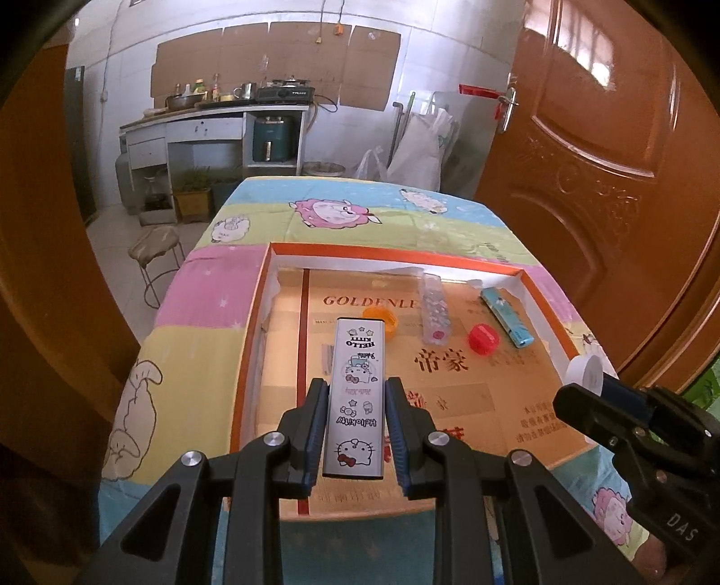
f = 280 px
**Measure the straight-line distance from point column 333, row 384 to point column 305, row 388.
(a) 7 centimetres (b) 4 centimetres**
(a) 7 centimetres

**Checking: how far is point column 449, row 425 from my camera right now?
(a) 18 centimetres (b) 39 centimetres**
(a) 18 centimetres

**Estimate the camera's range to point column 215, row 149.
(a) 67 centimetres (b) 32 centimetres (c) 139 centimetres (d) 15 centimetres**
(c) 139 centimetres

